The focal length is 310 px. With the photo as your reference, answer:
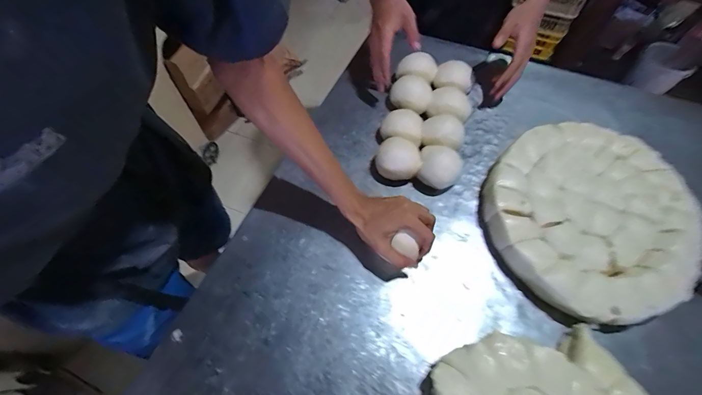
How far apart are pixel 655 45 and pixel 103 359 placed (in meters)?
2.631

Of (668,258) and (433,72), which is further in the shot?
(433,72)

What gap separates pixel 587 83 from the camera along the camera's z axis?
0.648 meters

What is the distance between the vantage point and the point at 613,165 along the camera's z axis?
20.71 inches

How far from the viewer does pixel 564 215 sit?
47.0 cm

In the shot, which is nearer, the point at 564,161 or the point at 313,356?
the point at 313,356

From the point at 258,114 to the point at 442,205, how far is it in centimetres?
33.0

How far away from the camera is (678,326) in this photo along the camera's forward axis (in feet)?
1.439

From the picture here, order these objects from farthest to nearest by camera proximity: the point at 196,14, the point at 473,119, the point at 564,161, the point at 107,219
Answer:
the point at 473,119 > the point at 564,161 > the point at 107,219 > the point at 196,14

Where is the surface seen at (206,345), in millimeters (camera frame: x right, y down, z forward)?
(-198, 204, 431)

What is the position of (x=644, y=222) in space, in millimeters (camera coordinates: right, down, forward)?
(438, 37, 469)

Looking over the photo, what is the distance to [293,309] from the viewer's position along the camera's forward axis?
0.449 metres

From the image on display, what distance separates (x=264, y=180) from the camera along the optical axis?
1580 millimetres

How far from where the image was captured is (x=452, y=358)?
0.384m

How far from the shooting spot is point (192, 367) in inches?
16.52

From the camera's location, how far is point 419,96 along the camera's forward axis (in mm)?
598

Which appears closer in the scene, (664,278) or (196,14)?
(196,14)

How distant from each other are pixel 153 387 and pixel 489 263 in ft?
1.638

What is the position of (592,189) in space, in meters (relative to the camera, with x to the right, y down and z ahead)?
(0.384, -0.013, 0.499)

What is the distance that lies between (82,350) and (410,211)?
55.02 inches

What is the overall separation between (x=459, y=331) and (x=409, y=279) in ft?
0.316

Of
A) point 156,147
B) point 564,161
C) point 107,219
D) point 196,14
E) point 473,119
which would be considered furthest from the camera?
point 473,119

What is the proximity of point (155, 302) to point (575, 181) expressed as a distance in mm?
715
